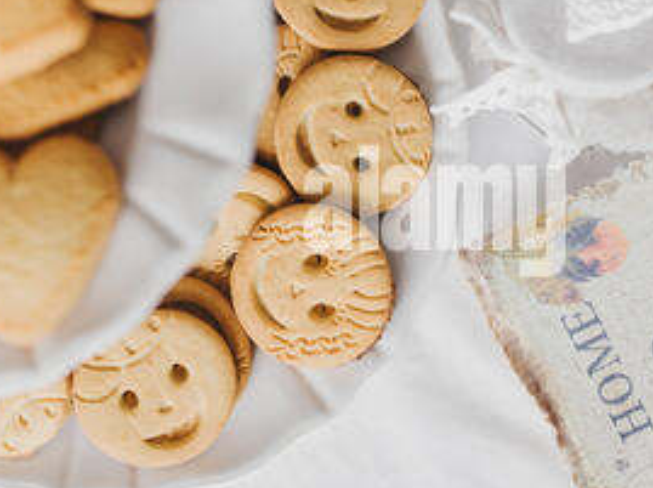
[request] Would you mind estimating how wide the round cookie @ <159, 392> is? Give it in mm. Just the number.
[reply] 61
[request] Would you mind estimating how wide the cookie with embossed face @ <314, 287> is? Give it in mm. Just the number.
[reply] 58
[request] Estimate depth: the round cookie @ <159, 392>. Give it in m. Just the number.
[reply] 0.560
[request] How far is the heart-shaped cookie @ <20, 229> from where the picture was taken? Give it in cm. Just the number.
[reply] 41.4
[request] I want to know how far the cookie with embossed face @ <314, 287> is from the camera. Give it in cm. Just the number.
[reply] 55.5
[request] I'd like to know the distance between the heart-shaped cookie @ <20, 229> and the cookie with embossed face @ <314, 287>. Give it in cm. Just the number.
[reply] 15.8
